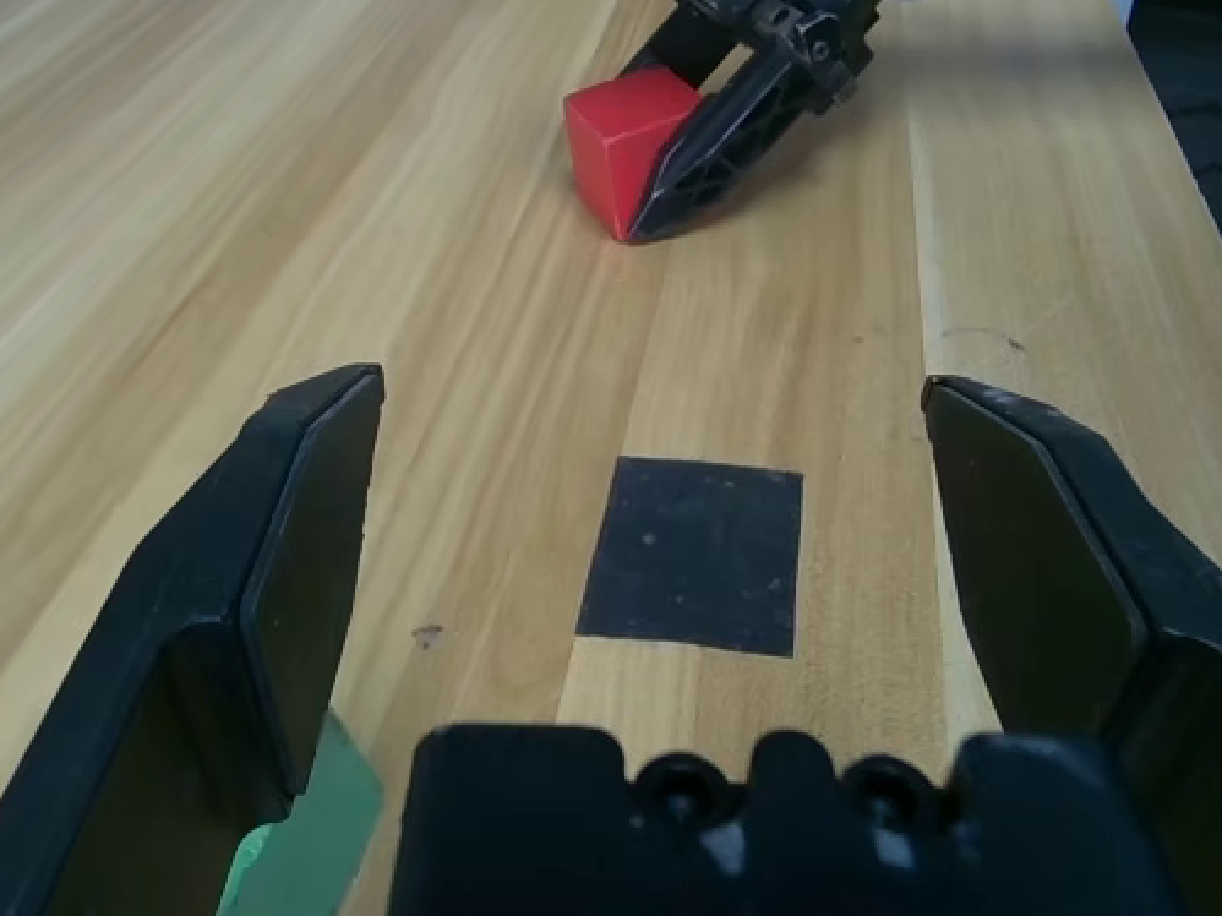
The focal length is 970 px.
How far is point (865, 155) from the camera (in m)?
0.379
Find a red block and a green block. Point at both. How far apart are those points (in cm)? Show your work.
Red block: pixel (620, 118), depth: about 32.9 cm
Green block: pixel (292, 870), depth: about 17.3 cm
Difference in the image plane: about 18.6 cm
Depth difference = 32.9 - 17.3 = 15.6 cm
Distance = sqrt(difference in the image plane^2 + depth difference^2) = sqrt(18.6^2 + 15.6^2) = 24.3 cm
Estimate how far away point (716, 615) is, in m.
0.232
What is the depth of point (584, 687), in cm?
22.3
